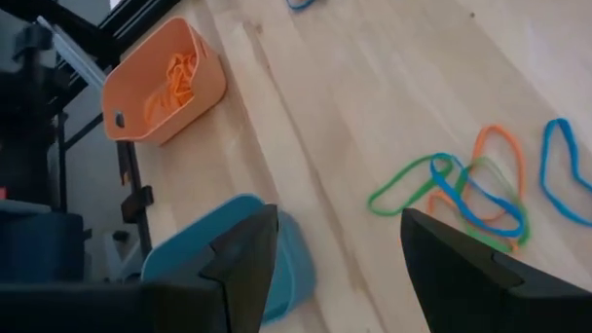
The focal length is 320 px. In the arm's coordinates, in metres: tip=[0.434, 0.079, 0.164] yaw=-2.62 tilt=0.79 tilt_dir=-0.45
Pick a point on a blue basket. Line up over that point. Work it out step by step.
Blue basket: at (293, 283)
Going straight down, the gripper lands at: (429, 237)
Offset right in the image ≈ -0.087 m
Offset up in the image ≈ -0.034 m
Image right, in the arm's axes = (cos(yaw), sin(yaw)) = (cos(-2.62), sin(-2.62)) = (-0.867, -0.498)
Image up, in the arm's axes = (-sin(yaw), cos(yaw)) = (0.498, -0.867)
Move = offset right × image right + offset up × image up = -0.087 × (-0.867, -0.498) + (-0.034) × (0.498, -0.867) = (0.058, 0.073) m
New position = tip + move = (0.434, 0.079) + (0.058, 0.073) = (0.492, 0.152) m
Distance to move = √(0.058² + 0.073²) = 0.093 m
Lined up before moving (within 0.02 m)? 0.093 ≥ 0.02, so no
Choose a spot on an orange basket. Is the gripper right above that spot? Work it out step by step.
Orange basket: at (141, 120)
Going straight down, the gripper lands at: (429, 237)
Offset right in the image ≈ -0.349 m
Offset up in the image ≈ 0.158 m
Image right, in the arm's axes = (cos(yaw), sin(yaw)) = (cos(-2.62), sin(-2.62)) = (-0.867, -0.498)
Image up, in the arm's axes = (-sin(yaw), cos(yaw)) = (0.498, -0.867)
Move = offset right × image right + offset up × image up = -0.349 × (-0.867, -0.498) + 0.158 × (0.498, -0.867) = (0.381, 0.037) m
New position = tip + move = (0.434, 0.079) + (0.381, 0.037) = (0.815, 0.116) m
Distance to move = √(0.381² + 0.037²) = 0.383 m
Lined up (within 0.02 m)? 0.383 ≥ 0.02, so no
